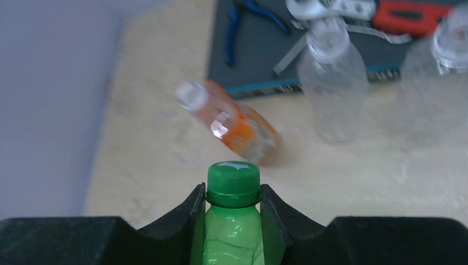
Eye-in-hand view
Before I do anything, I need to know how wide the green cap is. [cm] Round it. Number only. -> 3
Looking at this photo, what's the depth of the green bottle? [cm] Round it. Number only. -> 12
